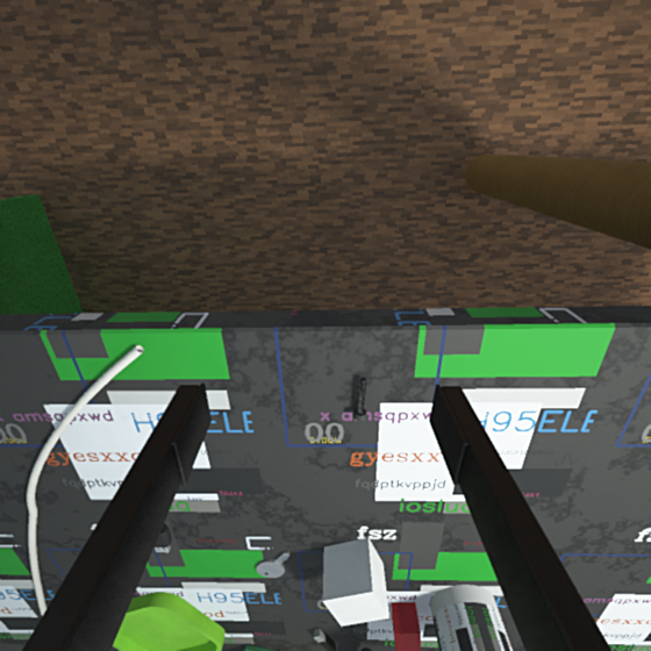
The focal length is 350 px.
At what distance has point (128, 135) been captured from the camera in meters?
0.85

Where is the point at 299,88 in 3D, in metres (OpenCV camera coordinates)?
(-0.060, -0.543, 0.800)

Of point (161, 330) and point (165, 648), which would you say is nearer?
point (161, 330)

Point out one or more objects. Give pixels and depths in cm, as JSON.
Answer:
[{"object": "plug", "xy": [164, 539], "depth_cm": 31.3}, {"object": "tray", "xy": [166, 626], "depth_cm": 40.0}, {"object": "key", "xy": [272, 566], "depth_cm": 34.0}, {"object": "block", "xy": [355, 582], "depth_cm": 29.2}, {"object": "bolt", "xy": [360, 409], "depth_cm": 24.2}]

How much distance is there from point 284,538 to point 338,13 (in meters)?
0.95

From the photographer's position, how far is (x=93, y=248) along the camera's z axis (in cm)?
98.4

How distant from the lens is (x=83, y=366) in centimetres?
24.0

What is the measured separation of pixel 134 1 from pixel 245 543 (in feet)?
3.39

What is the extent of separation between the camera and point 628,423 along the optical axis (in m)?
0.25

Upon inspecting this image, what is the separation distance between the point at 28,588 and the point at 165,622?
15.0cm

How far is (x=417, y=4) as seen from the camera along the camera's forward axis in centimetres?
72.7

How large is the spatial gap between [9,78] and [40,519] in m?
1.01

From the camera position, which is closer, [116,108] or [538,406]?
[538,406]

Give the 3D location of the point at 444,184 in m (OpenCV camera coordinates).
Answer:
(0.303, -0.359, 0.885)

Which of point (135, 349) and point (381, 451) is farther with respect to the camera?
point (381, 451)

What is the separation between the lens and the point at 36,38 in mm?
770

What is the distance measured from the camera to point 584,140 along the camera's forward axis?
0.83m

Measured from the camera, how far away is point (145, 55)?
77.8 cm
